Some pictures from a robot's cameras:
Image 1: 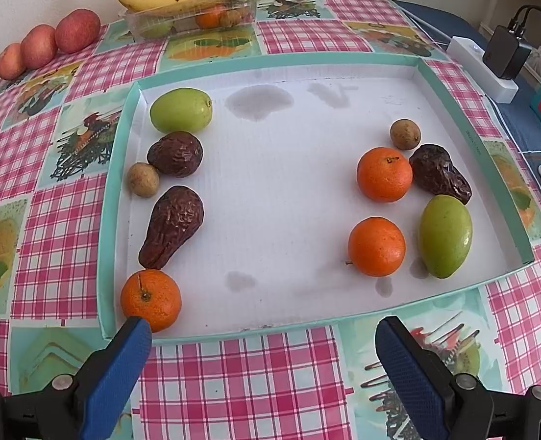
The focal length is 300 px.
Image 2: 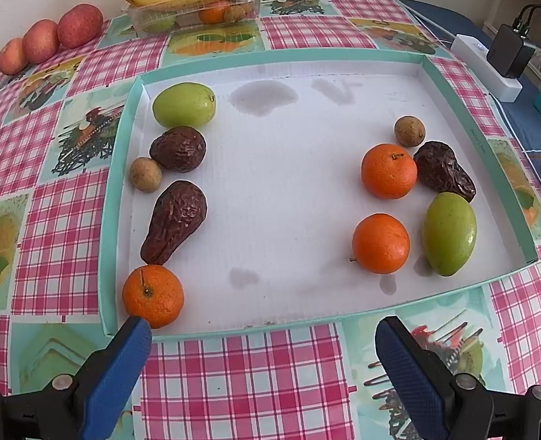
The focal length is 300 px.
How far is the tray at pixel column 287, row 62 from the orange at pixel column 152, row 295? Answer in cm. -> ~23.2 centimeters
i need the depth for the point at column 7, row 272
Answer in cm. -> The point at column 7, row 272 sits about 18.2 centimeters away.
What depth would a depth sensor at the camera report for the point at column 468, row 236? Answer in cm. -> Depth: 15.7 centimeters.
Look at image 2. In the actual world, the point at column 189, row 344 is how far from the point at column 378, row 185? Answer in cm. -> They're about 15.5 centimeters apart.
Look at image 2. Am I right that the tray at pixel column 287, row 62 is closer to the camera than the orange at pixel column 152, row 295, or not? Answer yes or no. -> No
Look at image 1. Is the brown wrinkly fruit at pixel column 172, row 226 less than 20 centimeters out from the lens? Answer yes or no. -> Yes
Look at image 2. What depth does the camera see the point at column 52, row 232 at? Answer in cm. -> 19.9 centimeters, roughly.
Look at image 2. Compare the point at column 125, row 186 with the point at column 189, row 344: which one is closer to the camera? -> That would be the point at column 189, row 344.
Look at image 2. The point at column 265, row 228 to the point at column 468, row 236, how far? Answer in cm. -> roughly 13.1 centimeters
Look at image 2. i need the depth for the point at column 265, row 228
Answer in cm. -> I'd say 19.5 centimeters.
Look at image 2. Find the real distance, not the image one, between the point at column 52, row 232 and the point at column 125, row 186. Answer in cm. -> Roughly 8.0 centimeters in a straight line.
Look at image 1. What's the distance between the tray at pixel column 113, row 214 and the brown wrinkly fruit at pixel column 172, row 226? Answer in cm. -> About 5.2 centimeters, straight-line.
